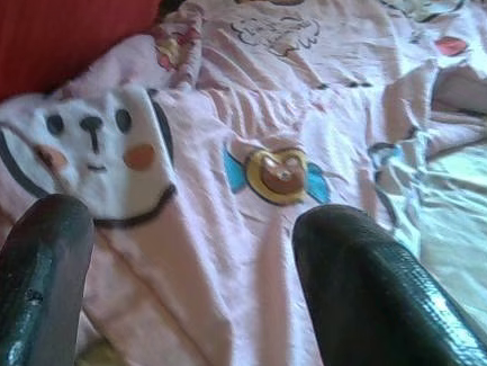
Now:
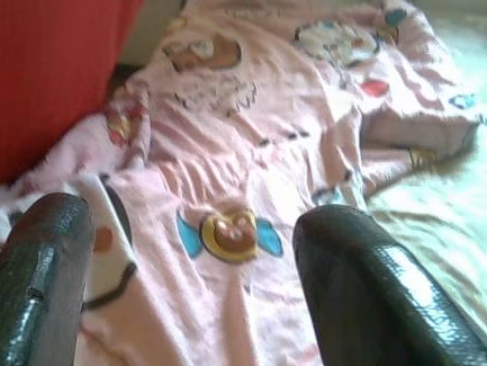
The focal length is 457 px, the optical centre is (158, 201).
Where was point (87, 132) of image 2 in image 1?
[134, 48]
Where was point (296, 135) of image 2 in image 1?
[357, 85]
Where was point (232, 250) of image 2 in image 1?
[277, 191]
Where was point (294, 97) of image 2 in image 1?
[359, 44]
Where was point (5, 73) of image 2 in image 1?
out of view
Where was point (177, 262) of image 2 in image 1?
[217, 194]
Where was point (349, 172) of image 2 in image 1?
[414, 129]
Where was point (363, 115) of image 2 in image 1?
[440, 70]
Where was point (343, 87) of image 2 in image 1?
[415, 41]
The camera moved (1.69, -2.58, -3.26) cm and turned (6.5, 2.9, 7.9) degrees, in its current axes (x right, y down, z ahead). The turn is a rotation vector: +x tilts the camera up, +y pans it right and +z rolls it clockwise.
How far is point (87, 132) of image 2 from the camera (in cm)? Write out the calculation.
Same point in image 1: (134, 48)
Lens distortion: small
With the camera's turn undone = (134, 48) rotated by (-6.5, -2.9, -7.9) degrees = (95, 109)
Disparity in y = 109 − 132 = -23 px
Pixels from centre = 109 − 201 = -92 px
Depth = (focal length × move down − pixels from centre × move ahead) ÷ disparity = (457 × (-2.58) − (-92) × (-3.26)) ÷ (-23) = (-1179.06 − 299.92) ÷ (-23) = -1478.98 ÷ (-23) = 64.3 cm
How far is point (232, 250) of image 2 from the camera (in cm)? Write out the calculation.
Same point in image 1: (277, 191)
Lens distortion: small
With the camera's turn undone = (277, 191) rotated by (-6.5, -2.9, -7.9) degrees = (254, 228)
Disparity in x = 254 − 232 = 22 px
Pixels from centre = 254 − 158 = 96 px
Depth = (focal length × move right − pixels from centre × move ahead) ÷ disparity = (457 × 1.69 − 96 × (-3.26)) ÷ 22 = (772.33 − (-312.96)) ÷ 22 = 1085.29 ÷ 22 = 49.3 cm
